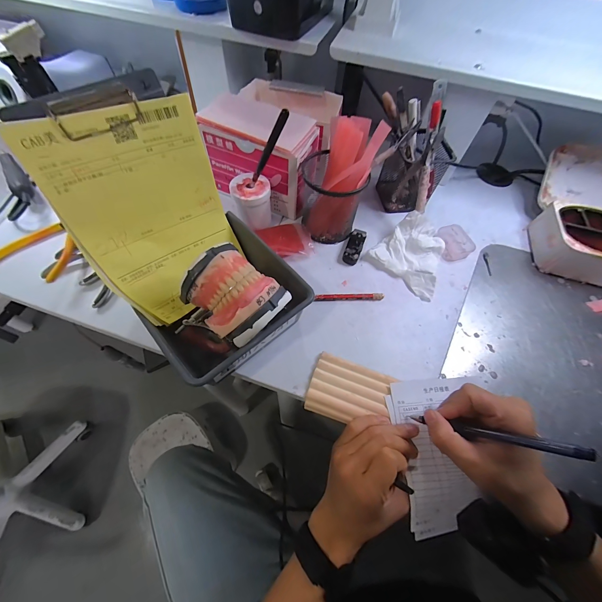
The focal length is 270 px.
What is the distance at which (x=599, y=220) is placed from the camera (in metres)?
0.406

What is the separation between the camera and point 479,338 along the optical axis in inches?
13.85

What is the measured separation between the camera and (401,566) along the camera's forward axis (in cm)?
41.3

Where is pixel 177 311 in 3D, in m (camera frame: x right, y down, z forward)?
(-0.140, 0.012, 0.306)

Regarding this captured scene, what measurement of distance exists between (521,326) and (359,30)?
19.23 inches

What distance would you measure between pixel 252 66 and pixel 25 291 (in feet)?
1.672

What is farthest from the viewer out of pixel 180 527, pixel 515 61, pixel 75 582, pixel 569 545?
pixel 75 582

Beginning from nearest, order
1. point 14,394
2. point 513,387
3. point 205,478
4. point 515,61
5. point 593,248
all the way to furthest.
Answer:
point 513,387, point 593,248, point 205,478, point 515,61, point 14,394

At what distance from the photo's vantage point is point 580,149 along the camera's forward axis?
0.456 m

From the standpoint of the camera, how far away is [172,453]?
0.508 metres

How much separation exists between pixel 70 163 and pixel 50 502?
1160mm

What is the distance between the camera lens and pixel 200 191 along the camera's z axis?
0.314 meters

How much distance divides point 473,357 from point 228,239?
1.135ft

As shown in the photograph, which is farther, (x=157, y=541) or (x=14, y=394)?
(x=14, y=394)

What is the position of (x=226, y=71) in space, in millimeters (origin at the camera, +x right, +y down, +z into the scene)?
(-128, -393, 461)

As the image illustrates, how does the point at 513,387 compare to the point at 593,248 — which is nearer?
the point at 513,387

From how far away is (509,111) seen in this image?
0.426 m

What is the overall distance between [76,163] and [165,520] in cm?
51.2

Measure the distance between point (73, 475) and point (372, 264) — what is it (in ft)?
4.158

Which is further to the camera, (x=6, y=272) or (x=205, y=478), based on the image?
(x=205, y=478)

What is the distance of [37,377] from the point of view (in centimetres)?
107.4

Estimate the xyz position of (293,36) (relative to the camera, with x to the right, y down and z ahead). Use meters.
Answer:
(-0.011, -0.374, 0.380)

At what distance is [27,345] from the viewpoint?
3.550ft
